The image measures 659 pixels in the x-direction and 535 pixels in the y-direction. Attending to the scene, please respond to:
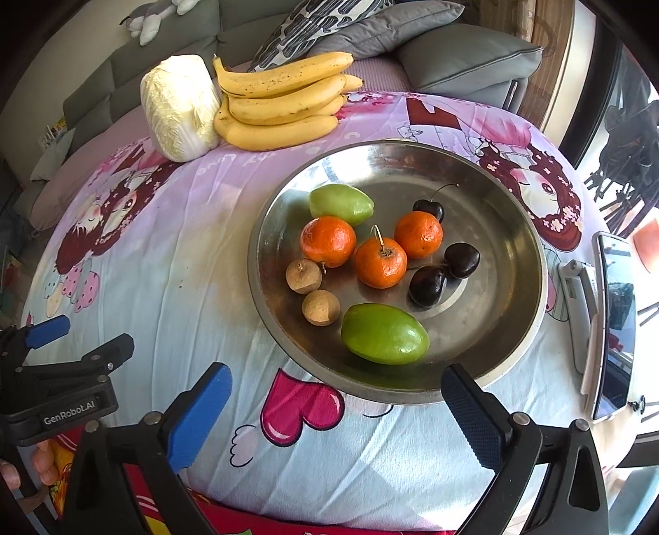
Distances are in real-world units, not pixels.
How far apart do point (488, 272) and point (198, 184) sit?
1.088 feet

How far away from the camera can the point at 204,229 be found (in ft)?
0.765

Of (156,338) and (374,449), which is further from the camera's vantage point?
(156,338)

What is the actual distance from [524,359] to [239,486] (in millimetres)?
223

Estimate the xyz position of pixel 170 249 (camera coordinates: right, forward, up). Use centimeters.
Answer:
(-17.4, 22.7, 4.3)

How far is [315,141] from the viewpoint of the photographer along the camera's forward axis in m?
0.287

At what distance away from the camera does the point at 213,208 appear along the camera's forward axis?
24.4 centimetres

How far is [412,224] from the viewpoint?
0.172 meters

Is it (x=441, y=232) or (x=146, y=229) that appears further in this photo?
(x=146, y=229)

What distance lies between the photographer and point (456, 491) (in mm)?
112

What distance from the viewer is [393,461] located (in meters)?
0.129

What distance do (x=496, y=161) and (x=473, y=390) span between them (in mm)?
295

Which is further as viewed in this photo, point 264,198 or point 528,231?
point 264,198

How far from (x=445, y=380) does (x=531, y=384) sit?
10.6 centimetres

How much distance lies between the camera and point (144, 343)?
0.594 ft

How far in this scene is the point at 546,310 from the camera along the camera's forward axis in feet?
0.522

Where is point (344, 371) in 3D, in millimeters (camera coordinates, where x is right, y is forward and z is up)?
(6, 142, -47)

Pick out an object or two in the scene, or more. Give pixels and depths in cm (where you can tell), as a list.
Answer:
- napa cabbage [181, 107]: 20.6 cm
- cartoon-print tablecloth [173, 288]: 20.4 cm
- white stand [580, 315]
- round steel plate [511, 231]: 17.8 cm
